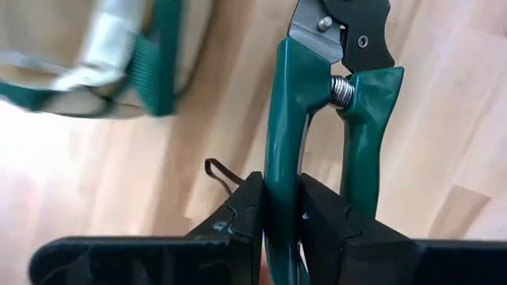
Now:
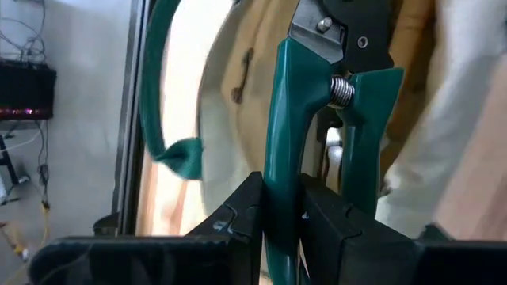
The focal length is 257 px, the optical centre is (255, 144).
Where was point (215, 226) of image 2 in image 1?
on the gripper
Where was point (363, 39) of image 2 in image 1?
moved
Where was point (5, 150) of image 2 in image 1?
out of view
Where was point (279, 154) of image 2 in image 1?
moved
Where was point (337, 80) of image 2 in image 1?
moved
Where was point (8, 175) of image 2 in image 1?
out of view
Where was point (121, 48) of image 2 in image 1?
out of view
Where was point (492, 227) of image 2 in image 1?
[258, 119]
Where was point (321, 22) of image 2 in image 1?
moved
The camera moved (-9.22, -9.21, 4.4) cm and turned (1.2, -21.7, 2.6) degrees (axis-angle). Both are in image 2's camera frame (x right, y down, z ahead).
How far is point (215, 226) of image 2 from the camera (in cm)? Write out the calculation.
In image 1: it moves with the camera, so can't triangulate
Estimated depth ≈ 6.3 cm
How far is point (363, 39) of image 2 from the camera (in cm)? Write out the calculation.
In image 1: it moved, so can't triangulate
Estimated depth ≈ 11.5 cm
